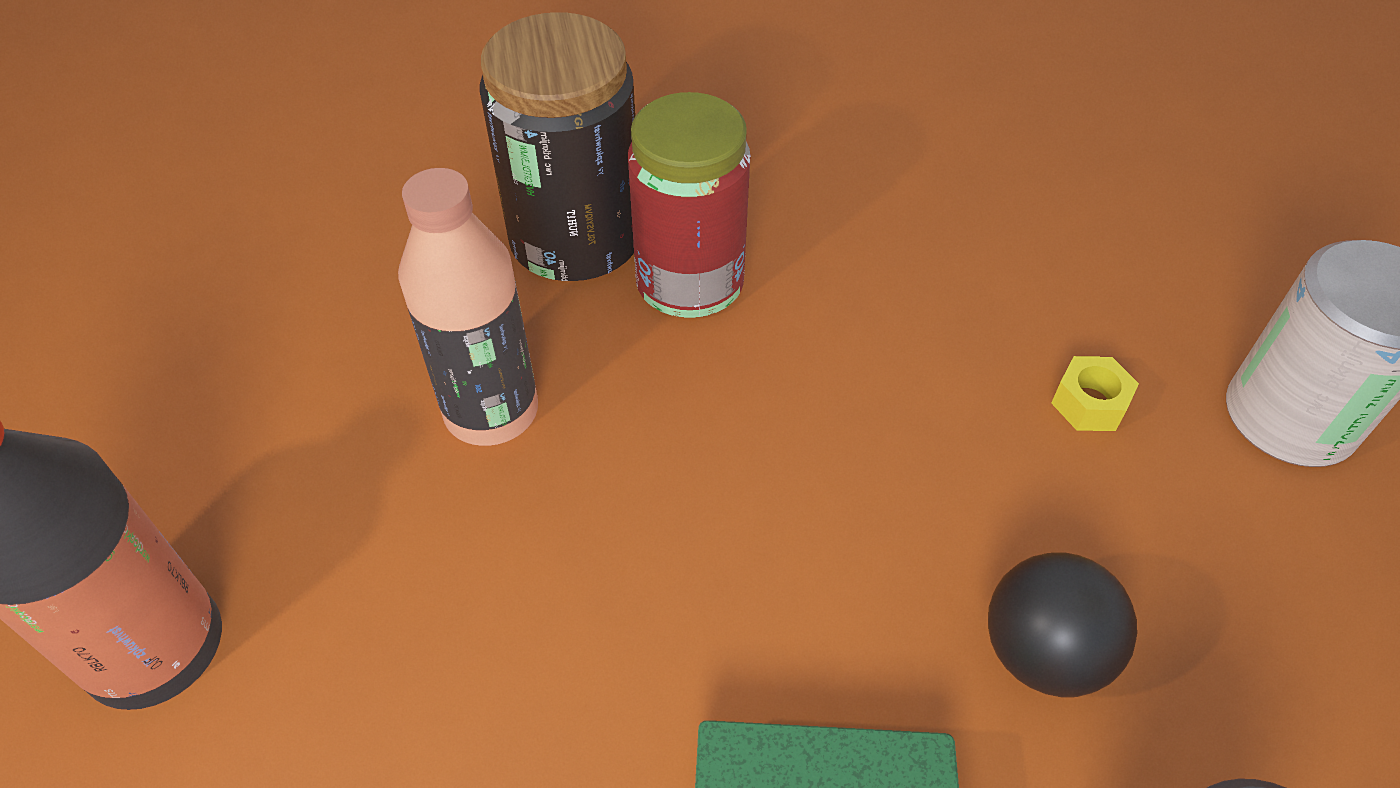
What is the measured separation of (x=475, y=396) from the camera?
57.0 centimetres

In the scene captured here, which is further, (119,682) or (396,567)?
(396,567)

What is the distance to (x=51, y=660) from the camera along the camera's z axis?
474 mm

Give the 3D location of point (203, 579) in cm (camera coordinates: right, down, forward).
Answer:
(-25.7, 9.6, 55.5)

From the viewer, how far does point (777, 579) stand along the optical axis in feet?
1.825

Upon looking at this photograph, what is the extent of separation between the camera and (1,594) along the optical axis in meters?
0.418

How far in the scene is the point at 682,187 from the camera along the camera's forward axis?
0.579 metres

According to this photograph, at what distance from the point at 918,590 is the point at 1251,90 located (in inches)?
20.19

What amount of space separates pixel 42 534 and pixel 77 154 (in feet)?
1.485

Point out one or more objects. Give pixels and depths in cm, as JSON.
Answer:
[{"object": "nut", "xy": [1099, 380], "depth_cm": 62.5}]

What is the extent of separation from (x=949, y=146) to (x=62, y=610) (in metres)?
0.608

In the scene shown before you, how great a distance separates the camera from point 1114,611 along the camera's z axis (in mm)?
477

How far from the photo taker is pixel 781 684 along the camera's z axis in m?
0.522

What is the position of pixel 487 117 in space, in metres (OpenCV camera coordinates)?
(-0.119, -0.155, 0.603)

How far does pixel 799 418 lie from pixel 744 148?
0.510ft

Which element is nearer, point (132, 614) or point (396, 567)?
point (132, 614)

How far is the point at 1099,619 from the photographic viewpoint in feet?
1.555

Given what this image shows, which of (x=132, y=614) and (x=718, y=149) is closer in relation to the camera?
(x=132, y=614)
